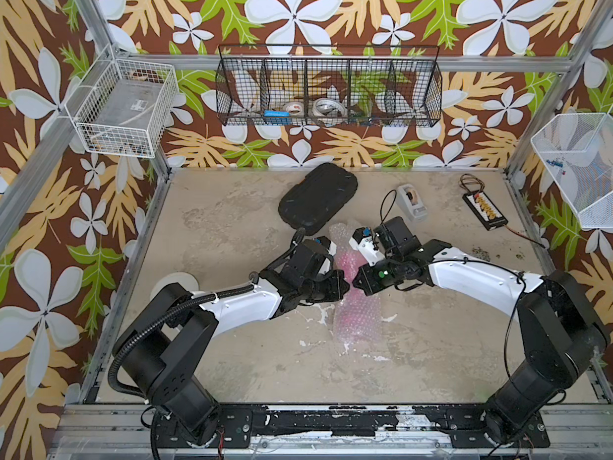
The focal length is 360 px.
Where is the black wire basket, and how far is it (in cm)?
(264, 85), 98.3 cm
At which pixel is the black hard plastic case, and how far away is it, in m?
(310, 201), 1.104 m
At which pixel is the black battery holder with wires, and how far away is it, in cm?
(472, 187), 115.2 cm
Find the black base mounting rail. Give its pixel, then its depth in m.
(463, 428), 0.754 m
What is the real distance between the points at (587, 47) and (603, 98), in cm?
14.6
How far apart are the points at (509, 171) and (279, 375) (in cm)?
99.7
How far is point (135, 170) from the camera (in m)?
1.096
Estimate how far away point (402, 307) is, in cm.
92.3
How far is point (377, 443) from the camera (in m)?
0.745
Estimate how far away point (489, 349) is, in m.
0.861
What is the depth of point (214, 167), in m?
1.273
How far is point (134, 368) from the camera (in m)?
0.456
